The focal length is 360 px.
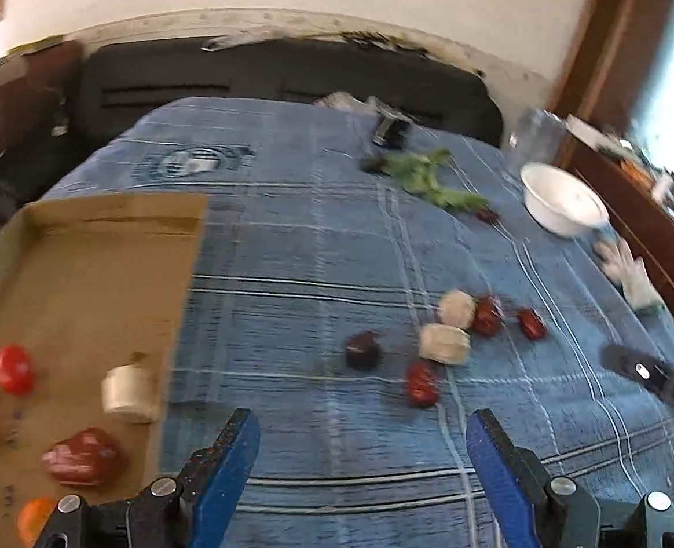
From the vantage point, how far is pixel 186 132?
485mm

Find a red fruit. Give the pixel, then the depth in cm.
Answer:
(83, 457), 11.9 cm

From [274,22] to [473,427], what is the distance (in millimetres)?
1632

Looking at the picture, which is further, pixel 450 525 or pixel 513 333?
pixel 513 333

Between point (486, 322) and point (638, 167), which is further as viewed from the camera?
point (638, 167)

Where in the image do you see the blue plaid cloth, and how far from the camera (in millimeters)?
(337, 254), 308 millimeters

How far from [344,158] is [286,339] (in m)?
0.32

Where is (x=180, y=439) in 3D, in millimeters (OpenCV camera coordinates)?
(-86, 86, 163)

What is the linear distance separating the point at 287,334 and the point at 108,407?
0.411 ft

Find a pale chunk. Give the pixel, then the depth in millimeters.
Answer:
(129,393), 149 millimeters

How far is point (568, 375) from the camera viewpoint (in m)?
0.24

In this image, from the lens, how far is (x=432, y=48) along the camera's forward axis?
1.28 meters

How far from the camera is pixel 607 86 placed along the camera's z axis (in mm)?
853

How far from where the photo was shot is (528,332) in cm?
26.6

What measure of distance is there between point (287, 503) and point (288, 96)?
1322mm

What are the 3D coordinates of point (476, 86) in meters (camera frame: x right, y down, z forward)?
(0.539, -0.778, 1.218)

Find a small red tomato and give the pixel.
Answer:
(14, 368)

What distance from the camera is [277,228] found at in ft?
1.06

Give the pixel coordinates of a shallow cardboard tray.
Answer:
(76, 254)

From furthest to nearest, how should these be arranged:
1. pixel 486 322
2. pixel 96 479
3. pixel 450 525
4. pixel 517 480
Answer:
pixel 486 322 → pixel 450 525 → pixel 96 479 → pixel 517 480

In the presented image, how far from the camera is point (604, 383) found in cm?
24.1

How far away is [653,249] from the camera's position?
1.990ft
